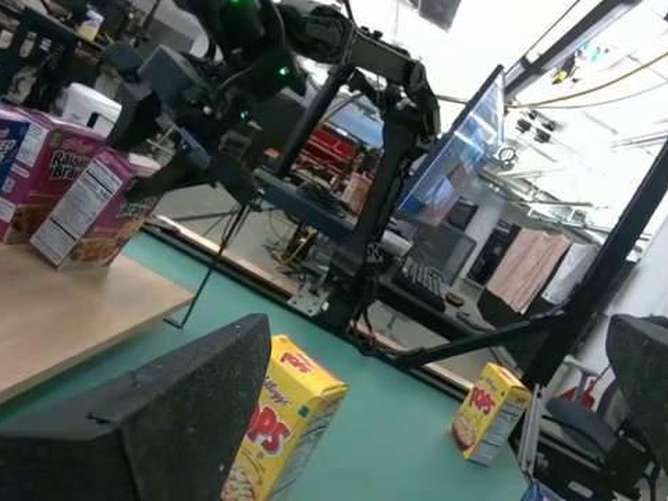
**Question:** The pink Raisin Bran box @ 92,224 should sit in the middle of the final image. Trimming is not allowed, only adding canvas: which side, left or right?
**Answer:** Left

**Question:** Suppose a robot drags the pink Raisin Bran box @ 92,224 a little to the right. Relative to the image, is that toward the centre or away from the centre?
**Answer:** Toward the centre

